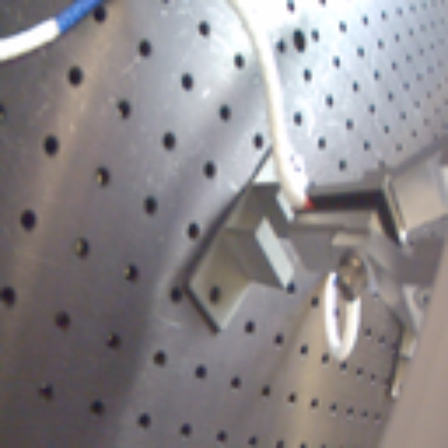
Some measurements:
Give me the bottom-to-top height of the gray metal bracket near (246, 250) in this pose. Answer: about 2.9 cm
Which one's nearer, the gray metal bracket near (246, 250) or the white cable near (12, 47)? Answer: the white cable
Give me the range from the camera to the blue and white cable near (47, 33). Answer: about 13.2 cm
